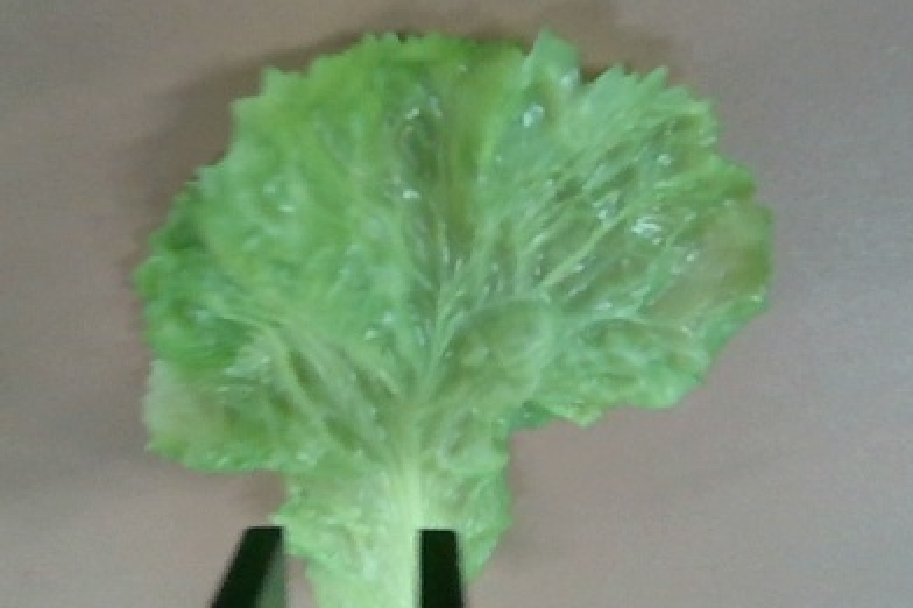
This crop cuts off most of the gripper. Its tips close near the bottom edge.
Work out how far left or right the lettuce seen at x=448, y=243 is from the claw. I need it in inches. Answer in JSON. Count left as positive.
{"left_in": -0.6}
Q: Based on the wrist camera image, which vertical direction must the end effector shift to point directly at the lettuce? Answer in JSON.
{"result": "up"}
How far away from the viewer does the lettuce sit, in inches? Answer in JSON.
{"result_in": 5.7}
